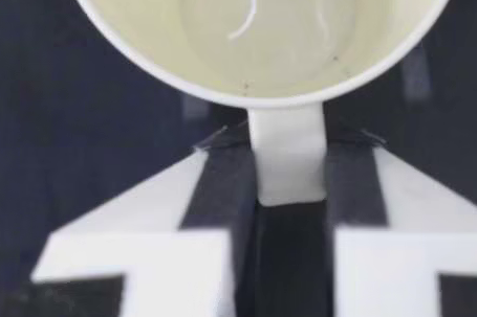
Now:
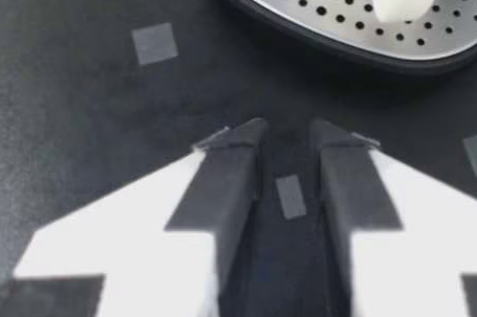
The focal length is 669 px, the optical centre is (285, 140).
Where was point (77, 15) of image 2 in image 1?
out of view
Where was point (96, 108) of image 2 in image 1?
out of view
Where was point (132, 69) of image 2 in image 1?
out of view
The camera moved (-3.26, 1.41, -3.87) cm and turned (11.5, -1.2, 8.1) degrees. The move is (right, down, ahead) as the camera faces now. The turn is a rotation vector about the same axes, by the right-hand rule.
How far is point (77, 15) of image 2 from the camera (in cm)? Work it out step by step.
Match in image 1: out of view, so can't triangulate
Depth by eye ≈ 32.8 cm
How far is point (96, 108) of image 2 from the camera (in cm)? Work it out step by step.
Match in image 1: out of view, so can't triangulate
Depth by eye ≈ 31.4 cm
